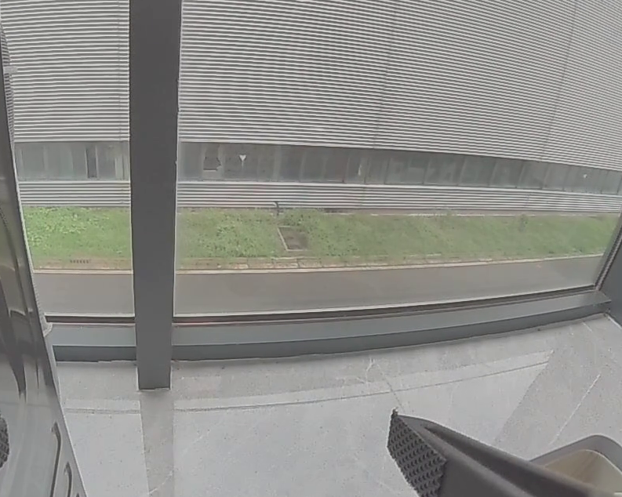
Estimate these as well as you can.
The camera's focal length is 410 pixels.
what depth is the spot at pixel (311,45) at
Answer in a sentence.
The z-distance from the camera to the spot at pixel (311,45) is 682 mm.

what depth is the spot at pixel (331,440) at
Answer in a sentence.
The z-distance from the camera to the spot at pixel (331,440) is 746 mm.

what depth is the spot at pixel (445,176) at
Answer in a sentence.
The z-distance from the camera to the spot at pixel (445,176) is 923 mm.

what depth is the spot at pixel (20,10) at
Answer in a sentence.
The z-distance from the camera to the spot at pixel (20,10) is 461 mm.

what depth is the spot at pixel (175,70) at
Answer in a sentence.
The z-distance from the camera to the spot at pixel (175,70) is 488 mm.

what depth is the spot at pixel (434,287) at
Answer in a sentence.
The z-distance from the camera to the spot at pixel (434,287) is 1090 mm.

Guess how far the spot at pixel (41,355) is from the lens. Answer in a sentence.
The z-distance from the camera to the spot at pixel (41,355) is 315 mm.

